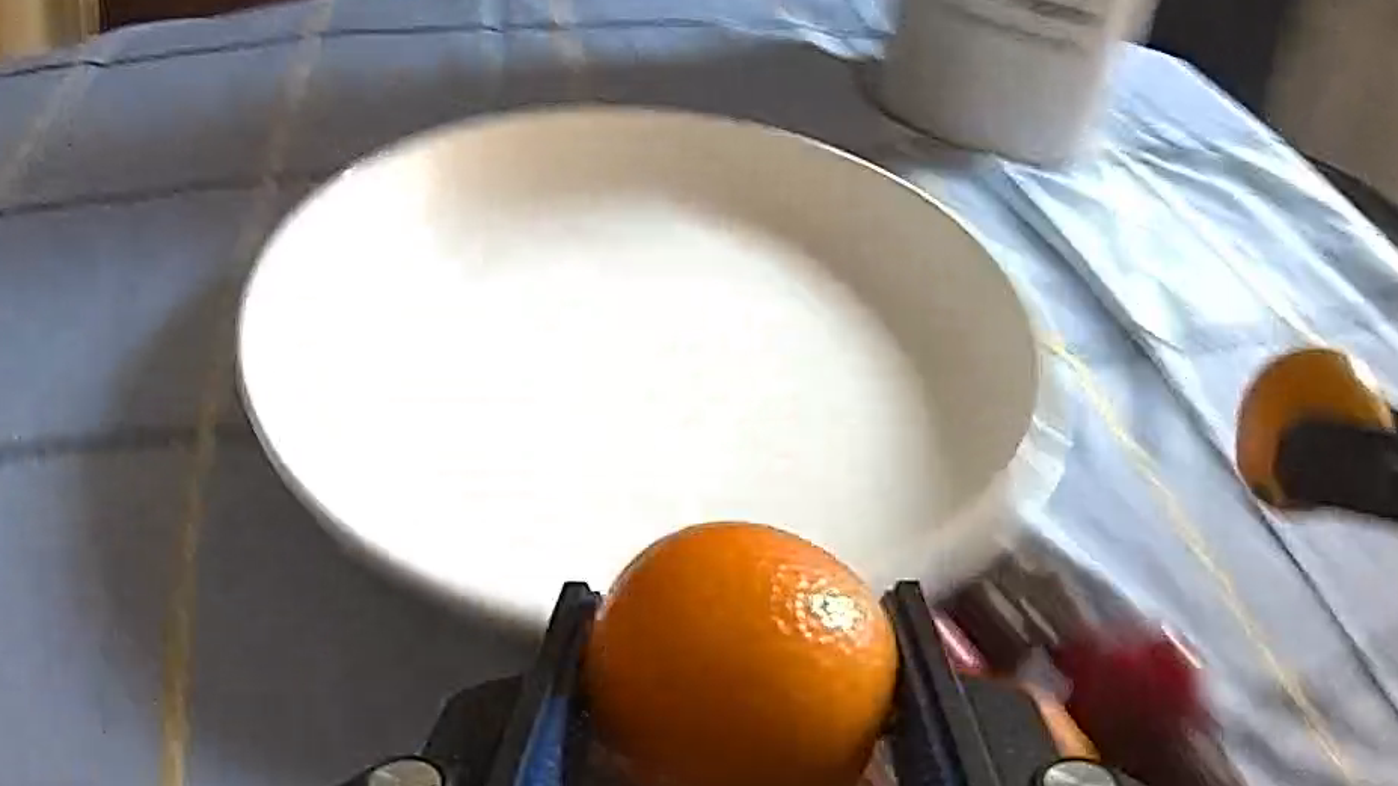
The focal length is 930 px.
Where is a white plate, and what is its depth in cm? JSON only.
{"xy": [528, 346], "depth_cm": 30.6}
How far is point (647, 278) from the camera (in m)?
0.340
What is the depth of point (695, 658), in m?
0.095
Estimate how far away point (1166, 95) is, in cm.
57.4
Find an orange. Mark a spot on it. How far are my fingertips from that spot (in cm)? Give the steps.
Where the fingertips would meet: pixel (735, 624), depth: about 13.1 cm
Orange: pixel (738, 658), depth: about 9.4 cm
Forward = object depth - fingertip depth = 9.4 - 13.1 = -3.7 cm
Right of the fingertips: about 0.0 cm
Down from the fingertips: about -0.6 cm
Straight-line distance = sqrt(forward^2 + right^2 + down^2) = sqrt((-3.7)^2 + 0.0^2 + (-0.6)^2) = 3.7 cm
